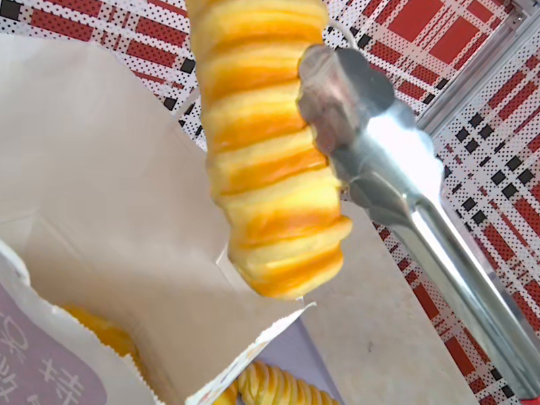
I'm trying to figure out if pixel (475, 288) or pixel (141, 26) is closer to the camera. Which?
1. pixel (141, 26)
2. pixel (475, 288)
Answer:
2
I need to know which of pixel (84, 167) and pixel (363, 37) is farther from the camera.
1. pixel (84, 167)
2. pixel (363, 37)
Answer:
2
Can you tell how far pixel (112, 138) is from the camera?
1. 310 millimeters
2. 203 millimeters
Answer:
1
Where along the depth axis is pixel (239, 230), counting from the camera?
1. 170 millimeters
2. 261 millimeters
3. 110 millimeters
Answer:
1
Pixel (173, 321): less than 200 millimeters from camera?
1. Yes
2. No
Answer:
2
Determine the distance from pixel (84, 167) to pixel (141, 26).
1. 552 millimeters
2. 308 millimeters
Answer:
2
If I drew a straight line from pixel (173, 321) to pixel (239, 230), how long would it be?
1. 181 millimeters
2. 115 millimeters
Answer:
1
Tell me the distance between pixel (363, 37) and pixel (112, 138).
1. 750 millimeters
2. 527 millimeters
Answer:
2
